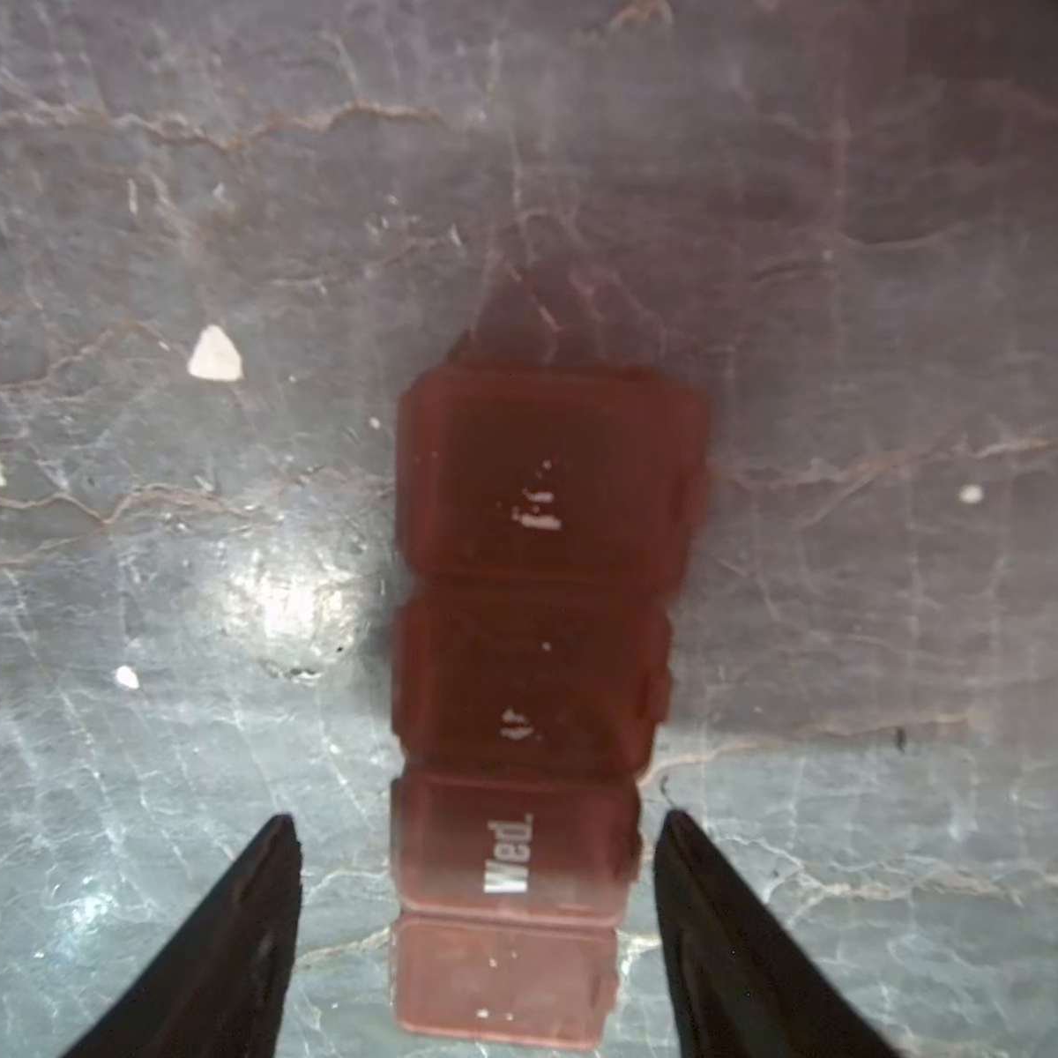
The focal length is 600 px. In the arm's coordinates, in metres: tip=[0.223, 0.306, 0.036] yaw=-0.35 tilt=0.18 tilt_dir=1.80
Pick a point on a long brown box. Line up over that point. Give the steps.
Long brown box: at (538, 641)
Going straight down, the gripper lands at: (466, 844)
Offset right in the image ≈ 0.011 m
Offset up in the image ≈ 0.035 m
Image right, in the arm's axes = (cos(yaw), sin(yaw)) = (cos(-0.35), sin(-0.35)) = (0.939, -0.343)
Image up, in the arm's axes = (-sin(yaw), cos(yaw)) = (0.343, 0.939)
Move = offset right × image right + offset up × image up = 0.011 × (0.939, -0.343) + 0.035 × (0.343, 0.939) = (0.022, 0.029) m
New position = tip + move = (0.223, 0.306) + (0.022, 0.029) = (0.245, 0.335) m
Length of the move = √(0.022² + 0.029²) = 0.036 m
Lined up before moving (within 0.02 m)? 0.036 ≥ 0.02, so no
